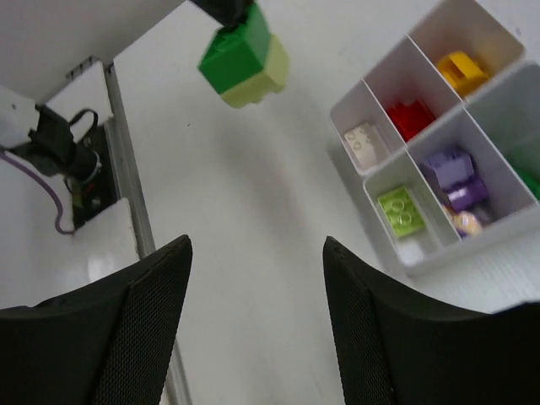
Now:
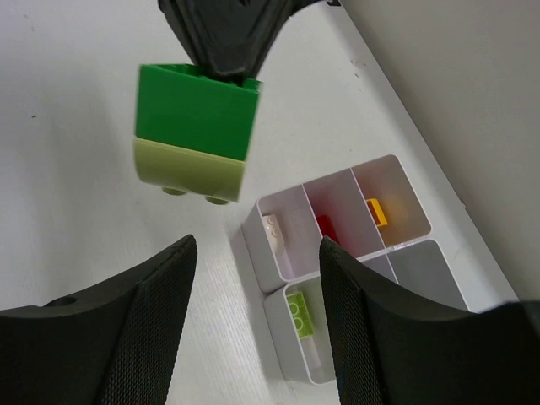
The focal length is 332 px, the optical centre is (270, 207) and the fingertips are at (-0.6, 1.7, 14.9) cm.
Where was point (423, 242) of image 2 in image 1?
[516, 70]
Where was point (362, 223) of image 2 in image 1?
[438, 87]
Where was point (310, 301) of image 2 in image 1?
[415, 194]
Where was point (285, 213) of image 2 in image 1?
[373, 117]
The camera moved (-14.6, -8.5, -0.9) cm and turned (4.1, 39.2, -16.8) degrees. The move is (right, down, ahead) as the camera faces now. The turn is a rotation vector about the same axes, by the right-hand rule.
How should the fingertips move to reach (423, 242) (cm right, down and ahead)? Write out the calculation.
Match in image 1: (516, 70)
Lens distortion: small
Corrected for the turn = (516, 70) rotated by (-4.1, -39.2, 16.8) degrees = (273, 153)
Parallax in x = 273 - 423 = -150 px
Pixels from centre = 273 - 270 = 3 px
Depth = (focal length * move right - pixels from centre * move ahead) / parallax = (332 * (-14.6) - 3 * (-0.9)) / (-150) = (-4847.2 - (-2.7)) / (-150) = -4844.5 / (-150) = 32.3 cm
Right of the camera ≈ 15.1 cm
Down from the camera ≈ 3.5 cm
Offset = (right, down, depth) - fingertips = (15.1, 3.5, 32.3) - (-0.6, 1.7, 14.9) = (15.7, 1.8, 17.4) cm
If I closed now, would that point be between the fingertips? no
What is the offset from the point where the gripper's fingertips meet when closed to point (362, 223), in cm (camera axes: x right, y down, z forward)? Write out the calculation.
Match in image 1: (438, 87)
Lens distortion: small
Corrected for the turn = (438, 87) rotated by (-4.1, -39.2, 16.8) degrees = (220, 140)
Parallax in x = 220 - 362 = -142 px
Pixels from centre = 220 - 270 = -50 px
Depth = (focal length * move right - pixels from centre * move ahead) / parallax = (332 * (-14.6) - (-50) * (-0.9)) / (-142) = (-4847.2 - 45) / (-142) = -4892.2 / (-142) = 34.5 cm
Right of the camera = (x - centre x) * depth / focal length = (362 - 270) * 34.5 / 332 = 9.6 cm
Down from the camera = (y - centre y) * depth / focal length = (223 - 207) * 34.5 / 332 = 1.7 cm
Offset = (right, down, depth) - fingertips = (9.6, 1.7, 34.5) - (-0.6, 1.7, 14.9) = (10.2, 0.0, 19.6) cm
If I closed now, would that point be between the fingertips? no
